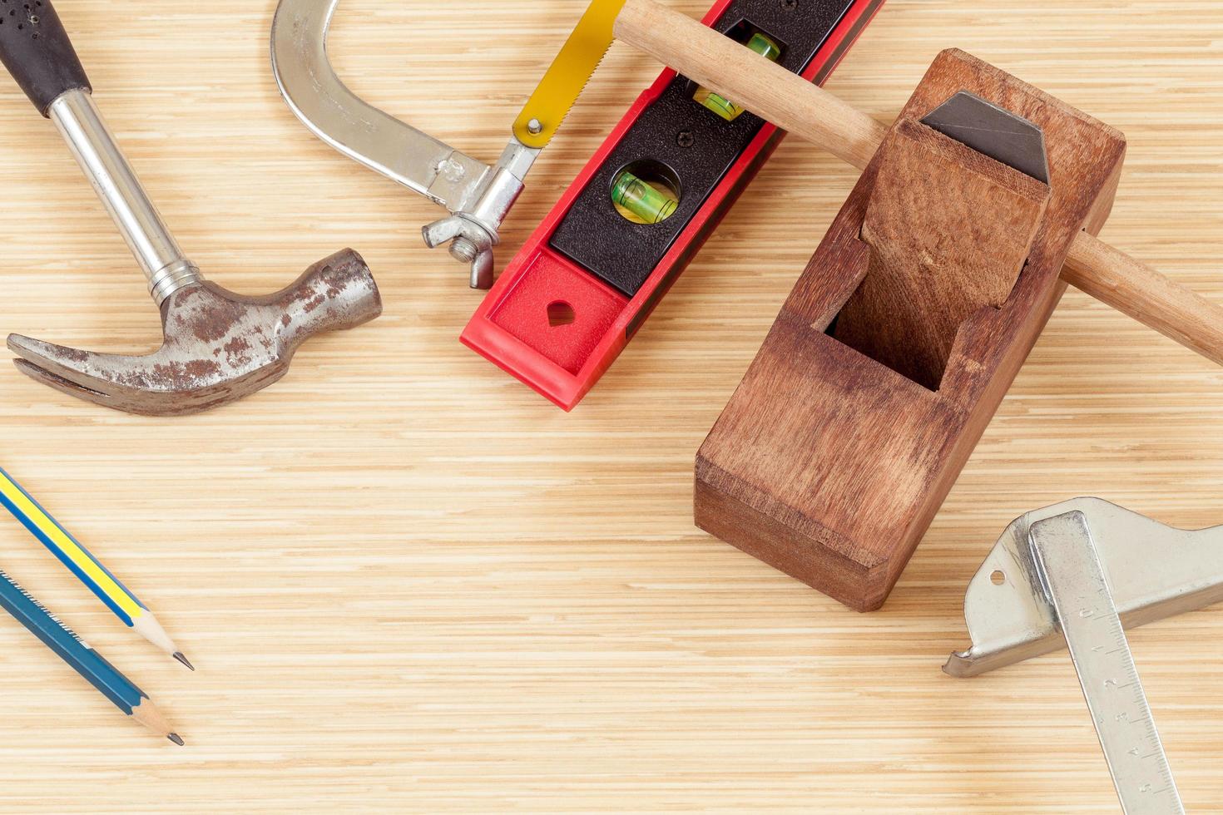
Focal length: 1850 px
Prompt: what length is the hammer head
Reply in plain English.
Response: The longest side of the hammer head is approximately 121 mm.

